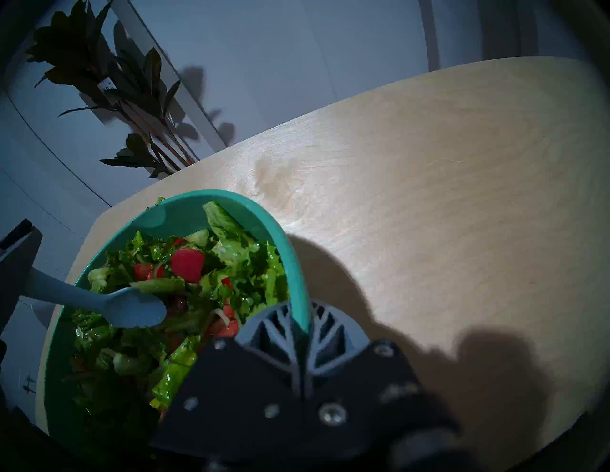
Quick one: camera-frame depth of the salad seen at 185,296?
It's 14.7 cm away.
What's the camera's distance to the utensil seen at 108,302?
Its depth is about 11.9 cm.
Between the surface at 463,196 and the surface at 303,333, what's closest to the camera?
The surface at 303,333, by the look of it.
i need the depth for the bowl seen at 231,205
14.9 cm, roughly.
